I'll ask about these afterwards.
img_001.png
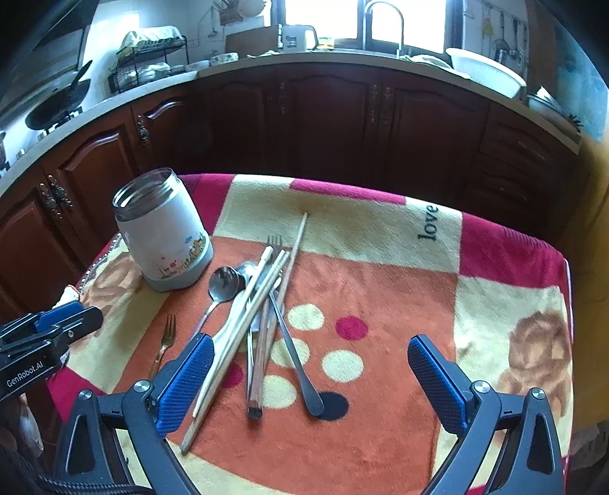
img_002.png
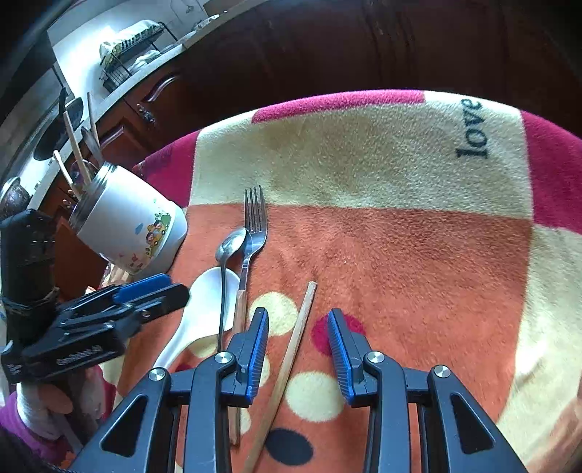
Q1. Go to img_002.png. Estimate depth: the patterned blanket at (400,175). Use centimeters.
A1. 13.5

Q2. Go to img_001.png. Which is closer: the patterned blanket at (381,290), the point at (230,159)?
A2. patterned blanket at (381,290)

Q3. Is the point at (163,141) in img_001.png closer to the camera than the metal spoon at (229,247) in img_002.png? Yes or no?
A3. no

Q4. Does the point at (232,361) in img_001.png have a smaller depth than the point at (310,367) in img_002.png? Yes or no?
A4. no

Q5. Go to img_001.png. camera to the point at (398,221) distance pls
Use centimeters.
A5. 28.2

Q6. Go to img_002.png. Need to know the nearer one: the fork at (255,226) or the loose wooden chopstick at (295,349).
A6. loose wooden chopstick

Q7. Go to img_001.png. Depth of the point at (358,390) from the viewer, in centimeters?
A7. 19.0

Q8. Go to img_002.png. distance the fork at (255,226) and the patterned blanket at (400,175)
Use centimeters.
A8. 12.5

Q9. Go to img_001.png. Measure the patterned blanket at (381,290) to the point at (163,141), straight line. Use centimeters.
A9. 101.2

